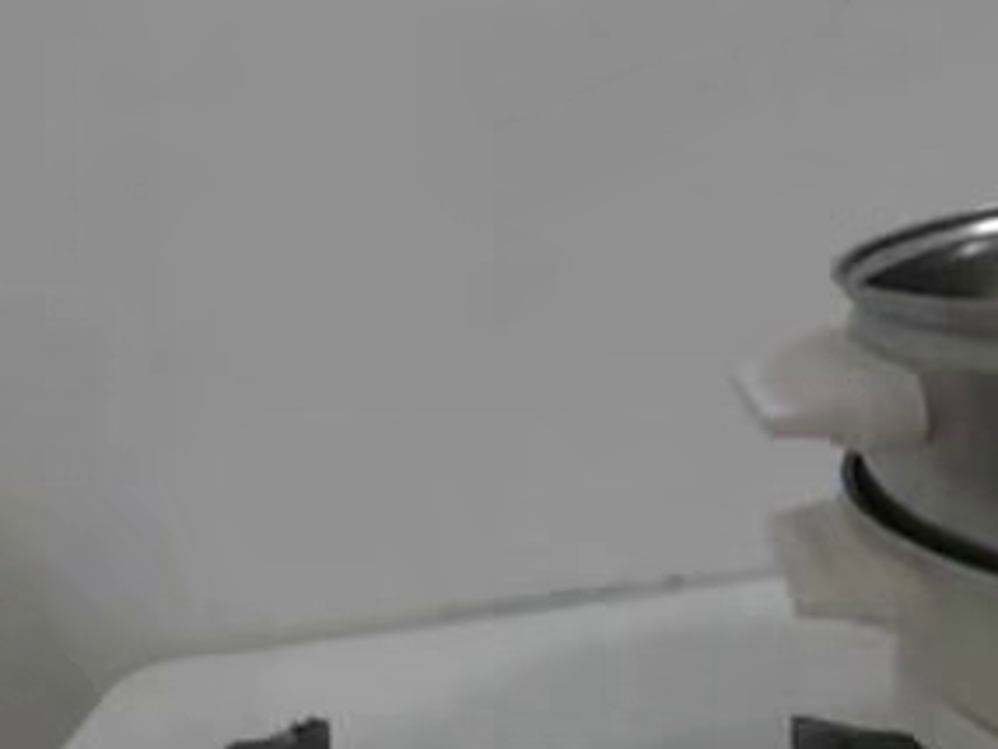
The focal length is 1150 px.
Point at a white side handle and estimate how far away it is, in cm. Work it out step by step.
Position in the image: (824, 390)
Edges: (740, 390), (922, 390)
Apparent span = 922 - 740 = 182 px
Real span ≈ 5.5 cm
Depth = focal length * real span / apparent span = 1150 * 5.5 / 182 = 34.8 cm
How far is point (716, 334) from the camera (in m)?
0.67
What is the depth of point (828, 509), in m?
0.39
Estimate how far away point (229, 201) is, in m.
0.66
